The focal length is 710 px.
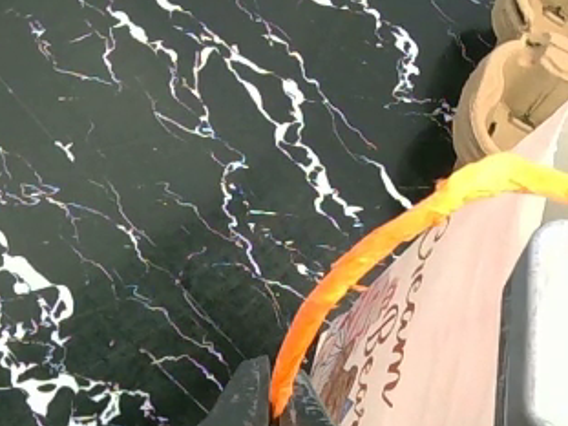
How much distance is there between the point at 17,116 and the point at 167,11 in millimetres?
130

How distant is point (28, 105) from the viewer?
45.2 centimetres

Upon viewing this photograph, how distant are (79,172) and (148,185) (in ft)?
0.139

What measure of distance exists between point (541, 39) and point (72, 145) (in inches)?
12.71

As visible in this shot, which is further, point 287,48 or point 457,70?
point 457,70

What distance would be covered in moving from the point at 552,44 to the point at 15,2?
359 mm

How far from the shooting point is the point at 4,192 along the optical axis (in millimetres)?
425

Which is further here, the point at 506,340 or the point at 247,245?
the point at 247,245

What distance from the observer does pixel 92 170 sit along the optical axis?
445mm

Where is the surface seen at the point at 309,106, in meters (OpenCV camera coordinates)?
(0.018, -0.073, 0.508)

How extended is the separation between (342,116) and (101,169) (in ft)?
0.566

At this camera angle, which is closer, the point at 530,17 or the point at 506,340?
the point at 506,340

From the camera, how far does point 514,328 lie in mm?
121

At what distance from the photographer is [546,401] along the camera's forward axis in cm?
10.4

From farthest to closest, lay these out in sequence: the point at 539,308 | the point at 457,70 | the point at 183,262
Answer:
the point at 457,70 → the point at 183,262 → the point at 539,308

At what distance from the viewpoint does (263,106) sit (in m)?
0.498

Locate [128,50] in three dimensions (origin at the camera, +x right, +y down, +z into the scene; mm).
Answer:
(-103, -107, 487)

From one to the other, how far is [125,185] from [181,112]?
2.60 inches

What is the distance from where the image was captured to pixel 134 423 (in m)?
0.389

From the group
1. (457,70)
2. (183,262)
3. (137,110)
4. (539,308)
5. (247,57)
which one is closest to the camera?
(539,308)

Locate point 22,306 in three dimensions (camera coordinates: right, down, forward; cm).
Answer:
(-14.8, 5.3, 40.0)

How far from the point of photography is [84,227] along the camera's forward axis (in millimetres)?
429

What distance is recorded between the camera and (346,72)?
52.9cm
